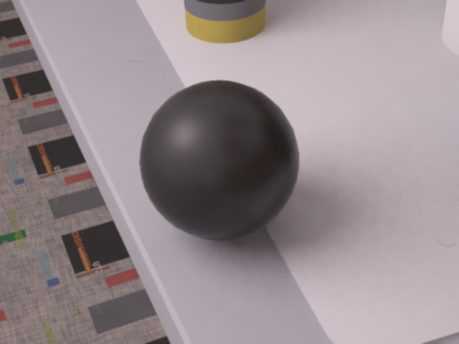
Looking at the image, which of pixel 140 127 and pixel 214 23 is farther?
pixel 214 23

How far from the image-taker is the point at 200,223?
315 mm

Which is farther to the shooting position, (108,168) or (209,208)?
(108,168)

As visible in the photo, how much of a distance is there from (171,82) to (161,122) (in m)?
0.14

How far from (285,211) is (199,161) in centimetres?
7.1

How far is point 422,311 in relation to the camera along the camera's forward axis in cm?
31.0

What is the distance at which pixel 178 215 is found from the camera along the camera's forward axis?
31.6 cm

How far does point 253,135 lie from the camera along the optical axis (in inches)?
12.07

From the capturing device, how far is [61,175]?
54.98 inches

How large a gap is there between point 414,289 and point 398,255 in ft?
0.07

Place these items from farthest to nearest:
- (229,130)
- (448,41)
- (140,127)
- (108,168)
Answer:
1. (448,41)
2. (140,127)
3. (108,168)
4. (229,130)

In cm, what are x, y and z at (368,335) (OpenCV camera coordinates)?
(5.2, 6.2, 30.2)

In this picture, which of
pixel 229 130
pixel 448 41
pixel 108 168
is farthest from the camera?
pixel 448 41

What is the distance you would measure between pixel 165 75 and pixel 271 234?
14.9 cm

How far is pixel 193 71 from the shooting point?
1.505 ft

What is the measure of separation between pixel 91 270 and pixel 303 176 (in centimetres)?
87.8

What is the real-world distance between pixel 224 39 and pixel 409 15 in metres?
0.12

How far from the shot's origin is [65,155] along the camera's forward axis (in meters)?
1.44

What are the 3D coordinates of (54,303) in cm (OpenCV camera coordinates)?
(-25.3, 19.0, 115.9)

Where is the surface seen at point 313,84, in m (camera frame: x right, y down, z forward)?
(0.046, -0.049, 0.443)

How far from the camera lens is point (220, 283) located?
32.8 centimetres

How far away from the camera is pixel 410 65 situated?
45.4cm
